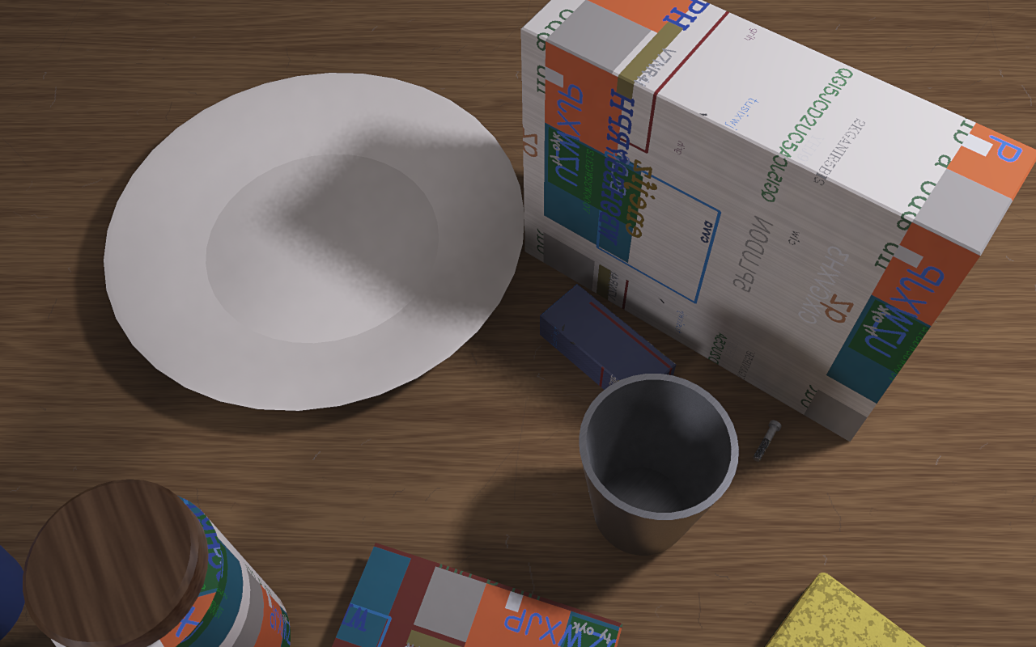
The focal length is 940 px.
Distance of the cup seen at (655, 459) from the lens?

45.9 cm

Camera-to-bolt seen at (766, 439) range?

47.3 cm

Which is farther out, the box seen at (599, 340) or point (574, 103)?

The box seen at (599, 340)

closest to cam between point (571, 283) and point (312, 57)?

Point (571, 283)

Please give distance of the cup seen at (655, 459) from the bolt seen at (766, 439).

6.0 cm

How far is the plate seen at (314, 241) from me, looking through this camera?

54.3 cm

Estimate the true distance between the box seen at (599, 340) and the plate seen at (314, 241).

17.9 cm

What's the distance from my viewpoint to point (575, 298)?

49.8 cm

